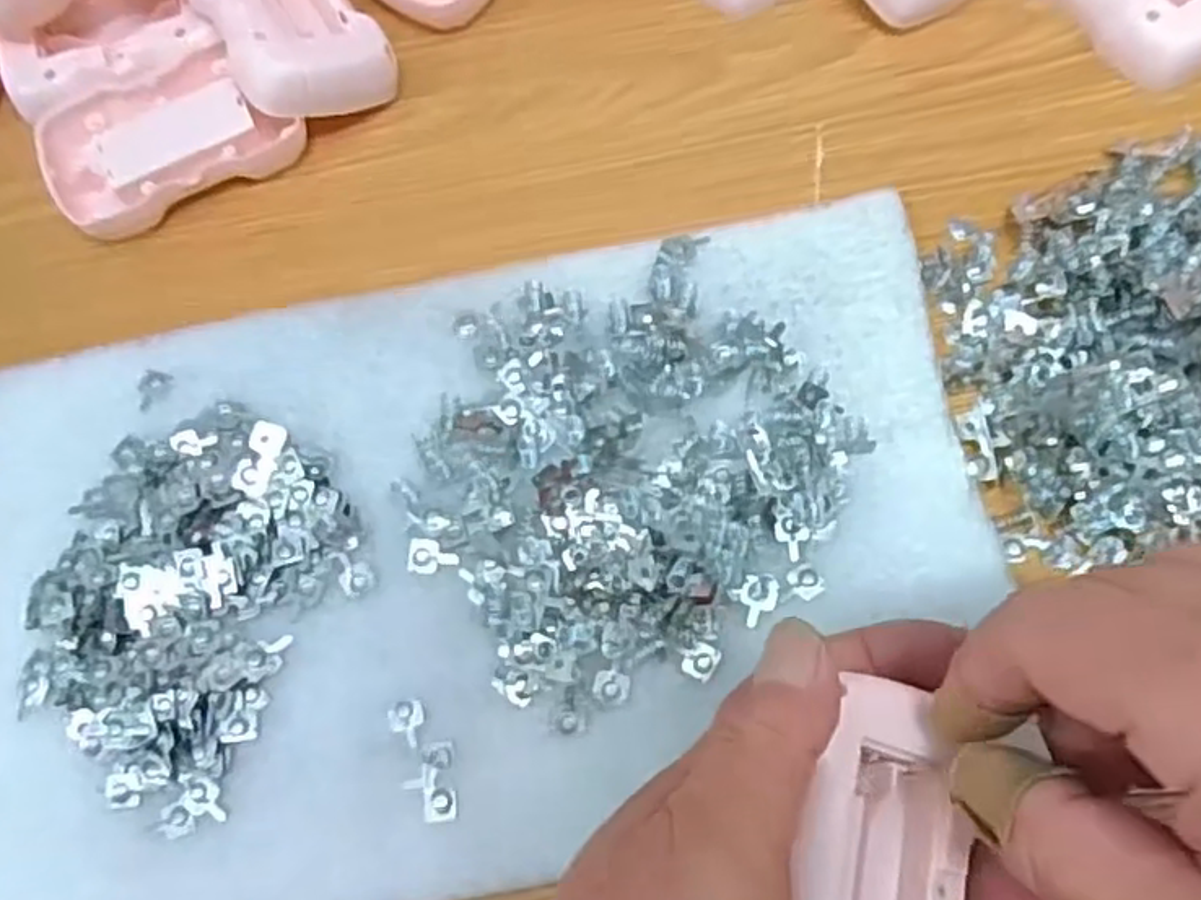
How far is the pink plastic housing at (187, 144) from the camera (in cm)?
34.3
